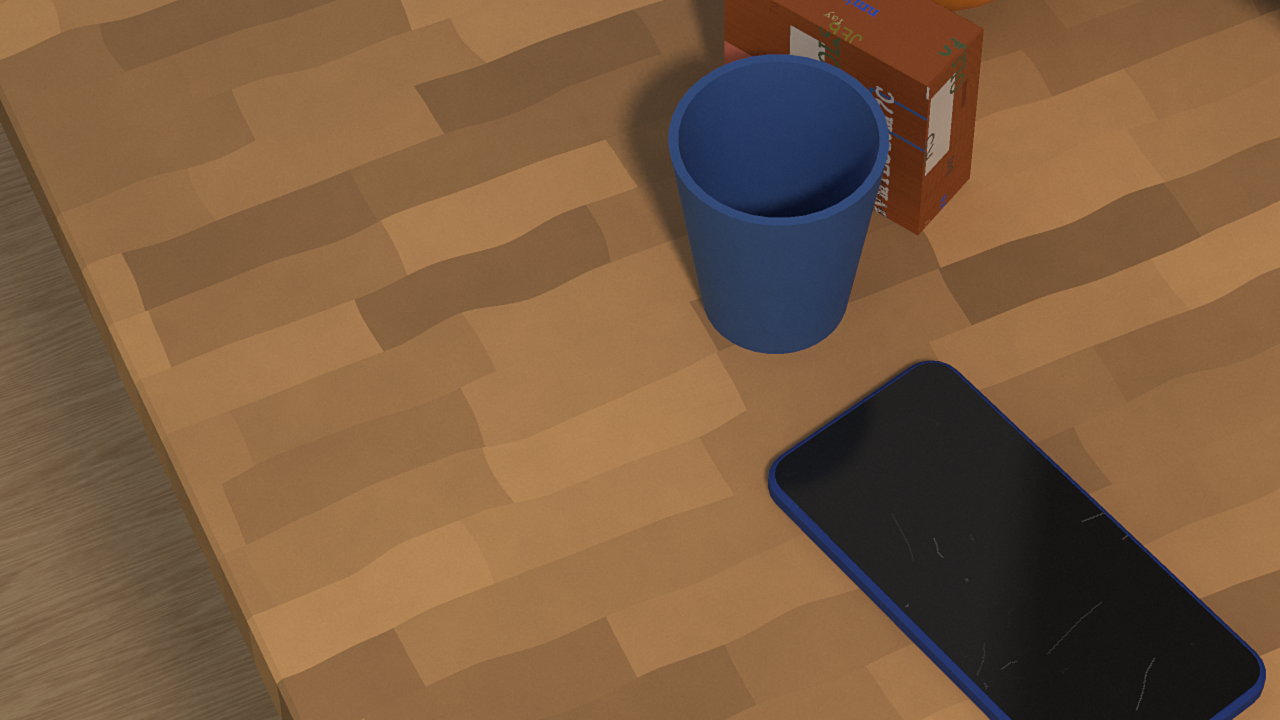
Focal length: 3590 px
Query: What depth would a depth sensor at the camera report for the surface at [356, 658], in inches? Format: JSON
Result: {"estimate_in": 42.4}
Query: What's the z-distance of the cup near [777, 167] from the camera, in inches? Format: JSON
Result: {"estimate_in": 44.9}
Query: i need the depth for the phone near [1006, 563]
Give it in inches. Format: JSON
Result: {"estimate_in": 42.7}
Query: How far from the camera would you say the surface at [966, 115] is, in inches? Format: JSON
Result: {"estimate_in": 45.2}
